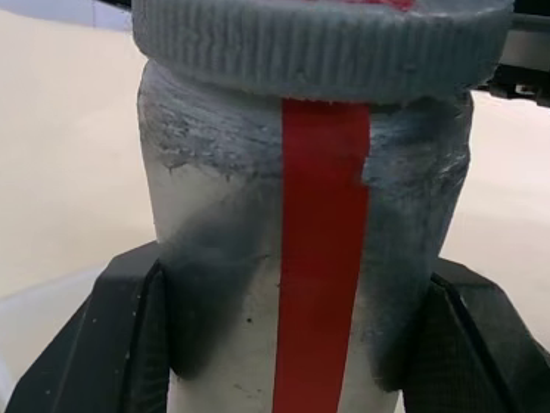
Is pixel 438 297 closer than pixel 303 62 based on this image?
No

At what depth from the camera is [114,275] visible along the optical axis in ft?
0.26

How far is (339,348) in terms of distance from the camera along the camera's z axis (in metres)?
0.07

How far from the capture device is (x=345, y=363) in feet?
0.25

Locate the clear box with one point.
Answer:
[30, 320]

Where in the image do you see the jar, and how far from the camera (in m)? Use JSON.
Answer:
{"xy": [301, 357], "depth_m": 0.075}

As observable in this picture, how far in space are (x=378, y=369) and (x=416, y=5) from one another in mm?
47

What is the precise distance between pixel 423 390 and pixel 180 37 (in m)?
0.06

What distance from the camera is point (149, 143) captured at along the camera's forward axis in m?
0.07

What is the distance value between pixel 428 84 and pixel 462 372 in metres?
0.04

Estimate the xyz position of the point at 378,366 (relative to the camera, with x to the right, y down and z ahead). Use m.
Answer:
(0.014, 0.022, 0.080)

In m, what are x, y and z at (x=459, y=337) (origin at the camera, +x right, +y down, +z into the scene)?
(0.023, 0.016, 0.073)

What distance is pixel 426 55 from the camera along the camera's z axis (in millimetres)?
61

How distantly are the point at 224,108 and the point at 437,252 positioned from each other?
3.5 centimetres

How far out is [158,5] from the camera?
0.210ft

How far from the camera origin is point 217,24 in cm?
6.1

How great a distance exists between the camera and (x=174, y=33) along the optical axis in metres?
0.06
